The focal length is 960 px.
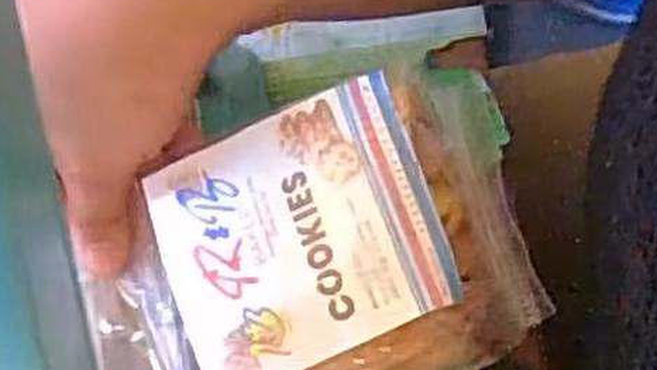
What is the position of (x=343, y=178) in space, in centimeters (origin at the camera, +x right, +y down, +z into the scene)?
(0.4, -0.2, 25.3)

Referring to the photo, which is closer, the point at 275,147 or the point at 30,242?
the point at 30,242

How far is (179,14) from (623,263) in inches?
5.23

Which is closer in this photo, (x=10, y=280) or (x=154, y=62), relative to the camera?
(x=10, y=280)

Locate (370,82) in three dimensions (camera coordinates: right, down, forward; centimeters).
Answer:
(1.1, -2.8, 26.2)

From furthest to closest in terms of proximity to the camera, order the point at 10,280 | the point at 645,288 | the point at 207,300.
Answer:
the point at 207,300 > the point at 645,288 > the point at 10,280

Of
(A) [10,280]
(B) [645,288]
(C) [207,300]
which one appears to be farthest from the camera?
(C) [207,300]

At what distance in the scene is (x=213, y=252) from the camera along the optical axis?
261mm

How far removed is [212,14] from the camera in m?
0.258

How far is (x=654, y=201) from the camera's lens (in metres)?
0.234

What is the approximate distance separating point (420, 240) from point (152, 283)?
98 millimetres

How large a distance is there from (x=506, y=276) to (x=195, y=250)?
8.8 centimetres

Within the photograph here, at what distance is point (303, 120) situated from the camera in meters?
0.265

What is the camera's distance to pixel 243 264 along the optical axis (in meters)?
0.257

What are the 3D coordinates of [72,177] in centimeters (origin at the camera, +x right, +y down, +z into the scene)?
(-7.1, -0.2, 26.9)

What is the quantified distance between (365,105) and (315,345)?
6.6cm

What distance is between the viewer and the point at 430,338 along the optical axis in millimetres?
243

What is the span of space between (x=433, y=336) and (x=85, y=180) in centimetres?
10.6

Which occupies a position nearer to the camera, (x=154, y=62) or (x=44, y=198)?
(x=44, y=198)

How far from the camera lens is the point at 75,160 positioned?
26.5cm

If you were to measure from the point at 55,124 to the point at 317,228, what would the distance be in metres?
0.074

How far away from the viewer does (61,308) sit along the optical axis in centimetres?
22.0

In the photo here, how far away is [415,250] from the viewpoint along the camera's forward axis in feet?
0.794
